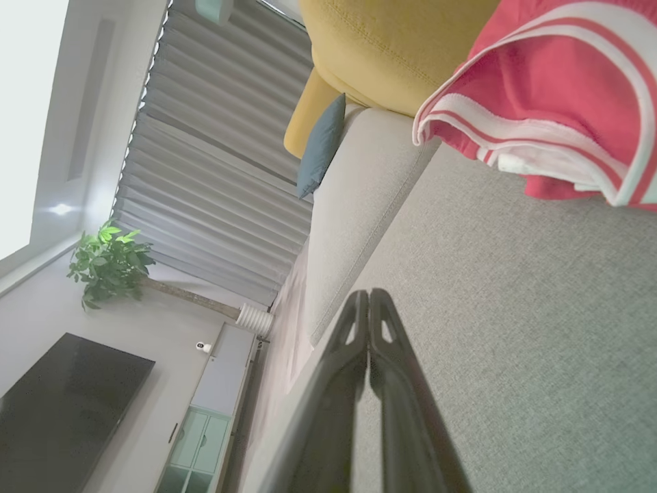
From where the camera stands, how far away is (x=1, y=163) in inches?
106.84

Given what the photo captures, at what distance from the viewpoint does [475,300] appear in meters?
0.214

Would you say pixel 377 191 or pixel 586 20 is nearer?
pixel 586 20

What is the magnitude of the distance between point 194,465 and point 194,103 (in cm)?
325.9

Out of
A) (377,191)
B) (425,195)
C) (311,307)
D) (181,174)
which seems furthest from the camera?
(181,174)

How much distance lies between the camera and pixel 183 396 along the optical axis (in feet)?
9.395

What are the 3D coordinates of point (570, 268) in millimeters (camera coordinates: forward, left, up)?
(161, -126, -11)

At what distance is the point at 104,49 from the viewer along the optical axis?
10.638 ft

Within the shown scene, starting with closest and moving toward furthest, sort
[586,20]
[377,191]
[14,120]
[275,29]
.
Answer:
[586,20] → [377,191] → [14,120] → [275,29]

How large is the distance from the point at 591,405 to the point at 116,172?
4527 mm

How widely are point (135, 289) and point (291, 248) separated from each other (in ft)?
5.538

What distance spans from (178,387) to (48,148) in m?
2.325

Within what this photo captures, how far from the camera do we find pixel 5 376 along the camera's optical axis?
8.001 feet

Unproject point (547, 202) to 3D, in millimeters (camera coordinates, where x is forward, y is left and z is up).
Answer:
(194, -134, 28)

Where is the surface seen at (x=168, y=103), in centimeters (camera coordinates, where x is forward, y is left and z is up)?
(366.4, 159.6, 143.6)

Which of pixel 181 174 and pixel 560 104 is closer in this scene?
pixel 560 104

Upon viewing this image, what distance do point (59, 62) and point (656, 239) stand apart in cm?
375.8

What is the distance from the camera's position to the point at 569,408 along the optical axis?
5.29 inches

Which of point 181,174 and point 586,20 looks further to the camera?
point 181,174

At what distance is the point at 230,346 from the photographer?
10.253ft

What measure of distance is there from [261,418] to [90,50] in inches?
130.80

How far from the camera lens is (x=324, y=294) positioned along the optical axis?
757 mm

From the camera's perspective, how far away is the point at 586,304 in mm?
146
